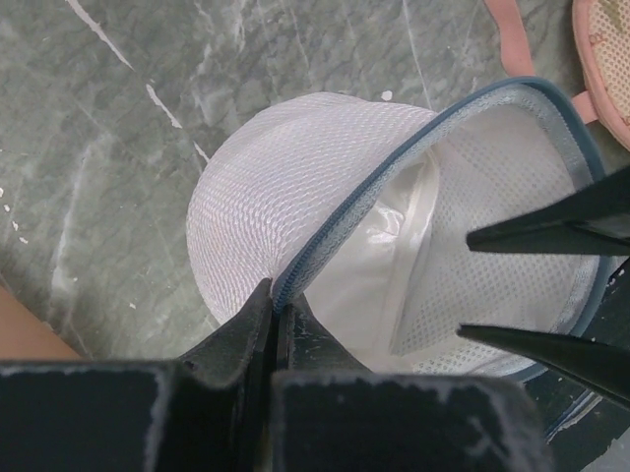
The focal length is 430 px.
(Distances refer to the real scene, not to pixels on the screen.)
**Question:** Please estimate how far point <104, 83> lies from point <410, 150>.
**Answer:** 0.193 m

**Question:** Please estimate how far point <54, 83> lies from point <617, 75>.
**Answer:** 0.337 m

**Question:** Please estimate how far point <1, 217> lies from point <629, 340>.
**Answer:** 0.458 m

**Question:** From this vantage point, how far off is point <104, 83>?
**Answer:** 0.236 m

